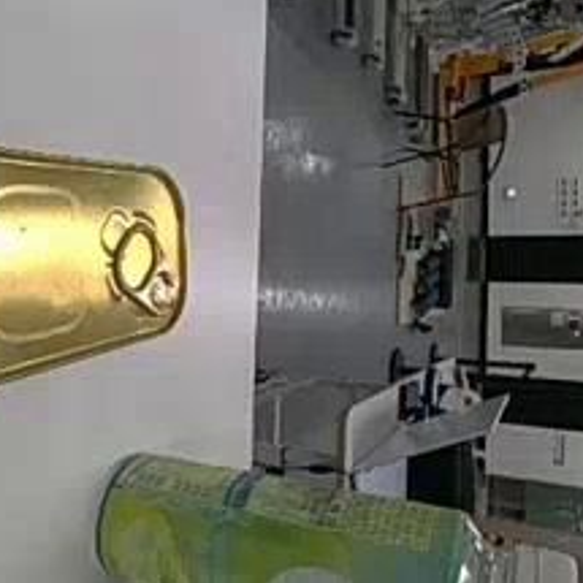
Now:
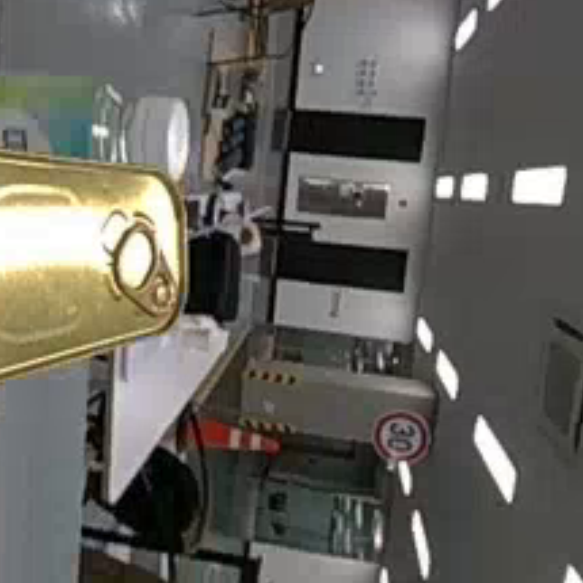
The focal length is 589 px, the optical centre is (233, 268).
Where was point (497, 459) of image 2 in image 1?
out of view
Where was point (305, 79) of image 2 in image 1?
[496, 206]
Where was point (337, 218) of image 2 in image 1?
[551, 350]
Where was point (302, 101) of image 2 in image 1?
[495, 228]
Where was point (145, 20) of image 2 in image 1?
[334, 174]
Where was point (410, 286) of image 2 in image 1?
out of view
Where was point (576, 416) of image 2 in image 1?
out of view
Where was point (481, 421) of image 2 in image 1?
out of view
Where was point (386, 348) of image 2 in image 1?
out of view
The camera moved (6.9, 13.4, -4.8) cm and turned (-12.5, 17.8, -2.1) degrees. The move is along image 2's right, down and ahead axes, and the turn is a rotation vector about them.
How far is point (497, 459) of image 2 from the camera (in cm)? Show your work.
In image 1: out of view, so can't triangulate
Depth by eye ≈ 488.4 cm
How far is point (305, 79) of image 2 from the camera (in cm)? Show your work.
In image 1: (496, 206)
Lens distortion: small
Without the rotation = (496, 206) rotated by (12.5, -17.8, 2.1) degrees = (308, 87)
Parallax in y = 87 − 79 = 8 px, too small to triangulate
Depth by eye ≈ 801.3 cm
